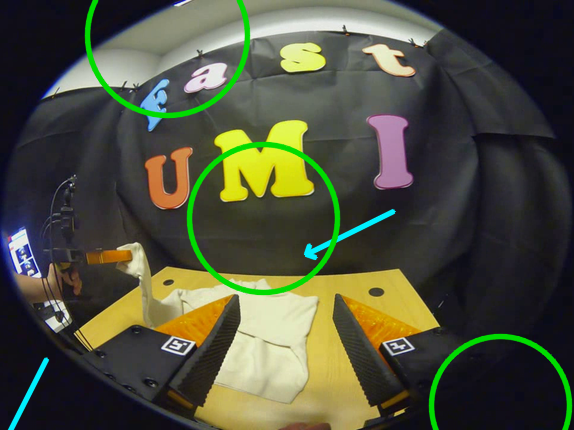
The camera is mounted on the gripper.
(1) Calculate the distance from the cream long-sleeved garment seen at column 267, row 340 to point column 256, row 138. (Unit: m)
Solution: 0.732 metres
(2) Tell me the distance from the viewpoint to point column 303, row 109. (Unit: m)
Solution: 0.613 metres
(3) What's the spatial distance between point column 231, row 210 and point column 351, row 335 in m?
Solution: 0.700 metres
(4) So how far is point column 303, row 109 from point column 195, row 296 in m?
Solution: 0.893 metres
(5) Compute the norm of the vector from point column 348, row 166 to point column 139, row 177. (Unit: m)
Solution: 1.009 metres
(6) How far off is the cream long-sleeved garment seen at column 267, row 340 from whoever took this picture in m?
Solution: 0.368 metres
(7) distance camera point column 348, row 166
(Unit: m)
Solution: 0.630 metres
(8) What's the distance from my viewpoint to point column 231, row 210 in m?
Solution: 0.734 metres
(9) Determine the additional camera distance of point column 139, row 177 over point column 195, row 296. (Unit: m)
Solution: 0.177 metres
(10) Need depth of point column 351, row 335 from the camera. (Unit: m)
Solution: 0.092 metres
